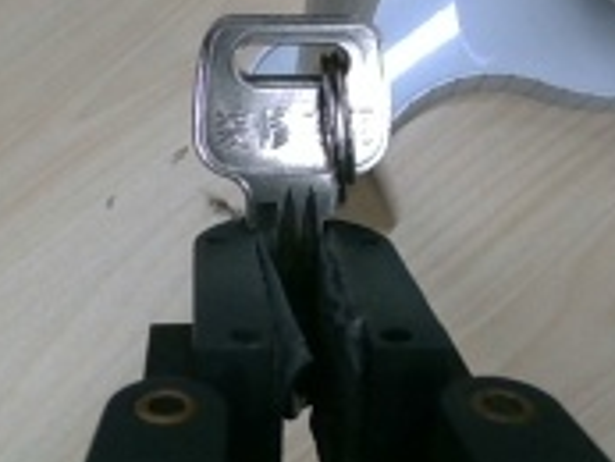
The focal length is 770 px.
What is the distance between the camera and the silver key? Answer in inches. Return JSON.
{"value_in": 4.6}
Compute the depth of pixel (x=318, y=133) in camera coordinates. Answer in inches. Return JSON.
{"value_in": 4.6}
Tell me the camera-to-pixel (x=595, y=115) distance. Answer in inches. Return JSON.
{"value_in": 12.6}
